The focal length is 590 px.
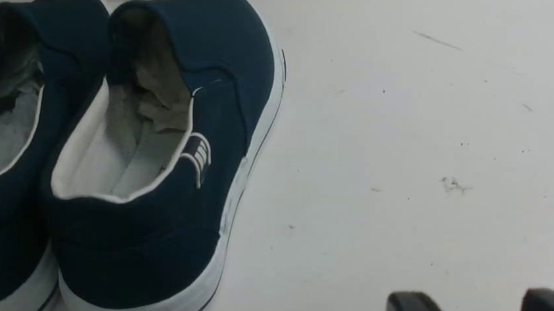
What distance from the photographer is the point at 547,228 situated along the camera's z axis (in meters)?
0.245

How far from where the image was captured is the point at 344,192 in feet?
0.861

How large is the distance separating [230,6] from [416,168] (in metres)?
0.109

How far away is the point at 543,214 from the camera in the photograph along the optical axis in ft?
0.819

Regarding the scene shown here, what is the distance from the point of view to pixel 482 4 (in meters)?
0.359

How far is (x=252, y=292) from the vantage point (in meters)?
0.228

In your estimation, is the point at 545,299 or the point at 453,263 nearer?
the point at 545,299

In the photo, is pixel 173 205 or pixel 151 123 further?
pixel 151 123

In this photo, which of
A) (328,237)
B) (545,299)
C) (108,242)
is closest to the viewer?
(545,299)

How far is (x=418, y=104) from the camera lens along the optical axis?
300 millimetres

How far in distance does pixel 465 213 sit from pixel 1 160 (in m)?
0.191

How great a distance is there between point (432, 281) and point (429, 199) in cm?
4.1

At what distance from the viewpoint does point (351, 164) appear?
274 mm

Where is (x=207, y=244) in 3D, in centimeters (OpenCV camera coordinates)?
(-2.4, 3.1, 20.3)

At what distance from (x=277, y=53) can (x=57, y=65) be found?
107 millimetres

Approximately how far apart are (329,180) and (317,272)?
50mm

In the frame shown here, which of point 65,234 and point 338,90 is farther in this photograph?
point 338,90

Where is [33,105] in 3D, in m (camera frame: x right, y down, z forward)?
(-0.104, -0.021, 0.252)

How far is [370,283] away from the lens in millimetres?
229

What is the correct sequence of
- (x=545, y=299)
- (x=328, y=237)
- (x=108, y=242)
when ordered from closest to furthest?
(x=545, y=299), (x=108, y=242), (x=328, y=237)

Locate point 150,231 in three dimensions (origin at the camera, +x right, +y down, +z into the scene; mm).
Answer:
(-39, 23, 179)

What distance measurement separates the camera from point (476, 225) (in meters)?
0.247
